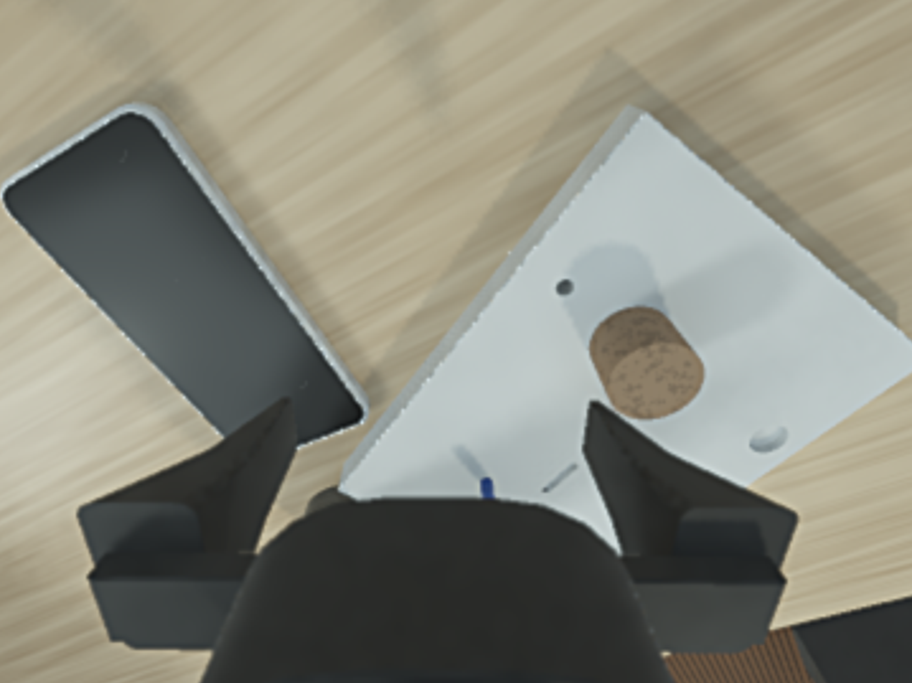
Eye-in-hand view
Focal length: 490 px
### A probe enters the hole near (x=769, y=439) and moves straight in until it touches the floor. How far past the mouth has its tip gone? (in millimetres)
5

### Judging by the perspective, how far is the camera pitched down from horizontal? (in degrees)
58

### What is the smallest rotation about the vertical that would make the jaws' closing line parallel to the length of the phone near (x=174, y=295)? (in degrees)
63

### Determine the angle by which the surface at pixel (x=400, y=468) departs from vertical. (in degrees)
90

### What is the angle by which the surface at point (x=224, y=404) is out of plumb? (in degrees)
90

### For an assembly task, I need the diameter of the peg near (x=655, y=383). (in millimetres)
33

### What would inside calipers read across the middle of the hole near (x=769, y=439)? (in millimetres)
17

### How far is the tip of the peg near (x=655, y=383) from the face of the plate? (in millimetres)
26

